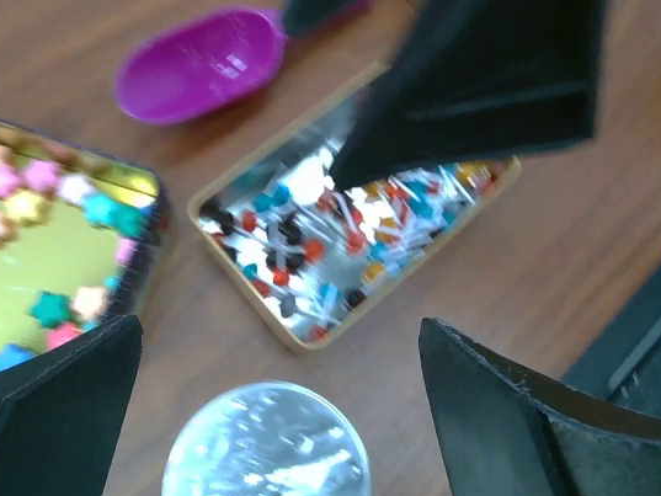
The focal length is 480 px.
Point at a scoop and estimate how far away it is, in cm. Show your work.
Position in the image: (201, 67)
Edge pixels: (185, 24), (218, 107)
Size in the image = √((218 - 185)² + (107 - 24)²) = 89 px
Actual size ≈ 6.2 cm
Depth = focal length · actual size / size in the image = 480 · 6.2 / 89 = 33.4 cm
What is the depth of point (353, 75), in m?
0.383
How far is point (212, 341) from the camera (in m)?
0.312
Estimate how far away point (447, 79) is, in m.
0.131
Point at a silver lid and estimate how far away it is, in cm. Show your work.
Position in the image: (268, 464)
Edge pixels: (168, 461), (367, 461)
Size in the image = 367 - 168 = 199 px
Actual size ≈ 8.3 cm
Depth = focal length · actual size / size in the image = 480 · 8.3 / 199 = 20.0 cm
